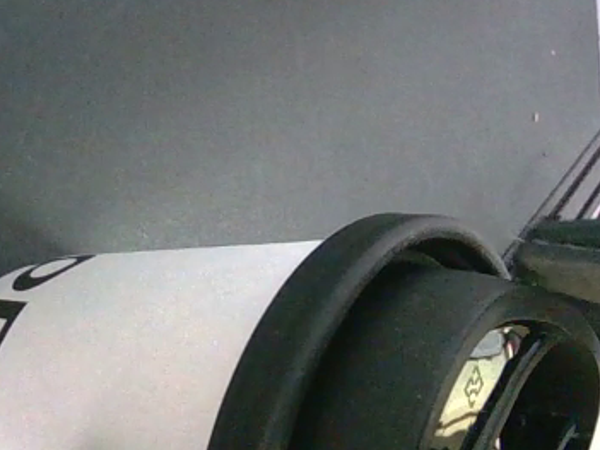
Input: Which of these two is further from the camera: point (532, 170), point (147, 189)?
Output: Point (532, 170).
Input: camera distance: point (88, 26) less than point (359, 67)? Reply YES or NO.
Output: YES.
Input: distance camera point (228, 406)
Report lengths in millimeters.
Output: 79mm.
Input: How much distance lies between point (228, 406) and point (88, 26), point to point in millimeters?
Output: 135mm.
